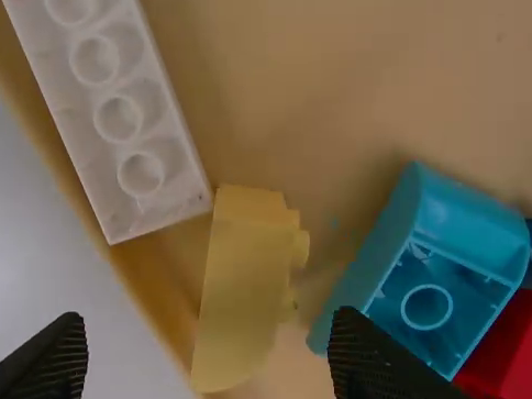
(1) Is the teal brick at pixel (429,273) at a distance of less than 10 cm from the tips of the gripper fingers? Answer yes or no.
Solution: Yes.
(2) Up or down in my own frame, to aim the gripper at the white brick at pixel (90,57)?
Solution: It's up in the gripper's frame.
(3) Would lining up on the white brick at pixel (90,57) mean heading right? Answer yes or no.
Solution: No.
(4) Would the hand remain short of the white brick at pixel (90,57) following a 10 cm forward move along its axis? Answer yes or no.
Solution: No.
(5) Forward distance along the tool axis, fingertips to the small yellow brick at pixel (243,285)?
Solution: Close to 1.4 cm.
